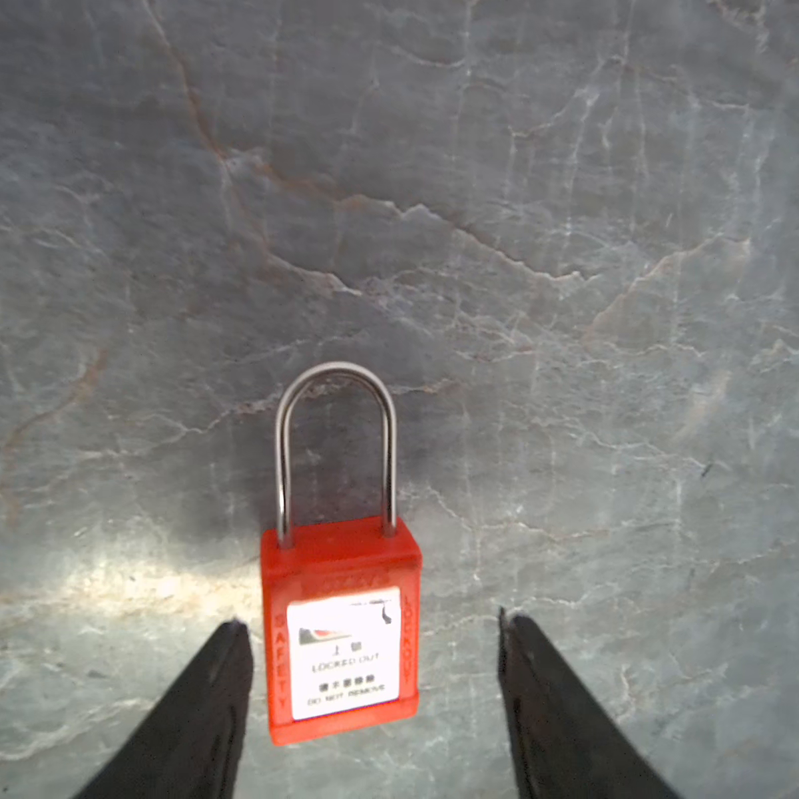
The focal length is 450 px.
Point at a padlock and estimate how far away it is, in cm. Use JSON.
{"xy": [339, 570], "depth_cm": 10.6}
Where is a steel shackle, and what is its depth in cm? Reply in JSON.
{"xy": [334, 367], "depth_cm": 11.7}
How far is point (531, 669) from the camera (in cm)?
7.9
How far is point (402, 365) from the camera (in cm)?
12.1
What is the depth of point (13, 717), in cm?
11.4
